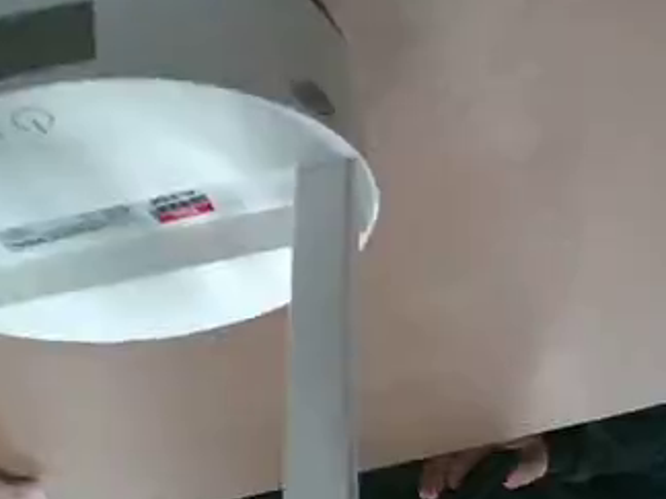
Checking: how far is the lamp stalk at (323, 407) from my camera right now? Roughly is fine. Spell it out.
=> Fifteen centimetres
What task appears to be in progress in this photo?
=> The task is not clear from this view, although a round white object with an upright bar is seen close to the camera.
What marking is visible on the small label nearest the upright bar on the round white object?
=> The label bears dark printing above a red band.
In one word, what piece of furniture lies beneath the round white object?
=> Table
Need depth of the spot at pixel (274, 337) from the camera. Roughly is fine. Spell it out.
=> Thirty-six centimetres
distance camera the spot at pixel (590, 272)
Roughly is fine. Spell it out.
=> Thirty-five centimetres
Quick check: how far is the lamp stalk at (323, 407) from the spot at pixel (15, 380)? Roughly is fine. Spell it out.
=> Twenty-four centimetres
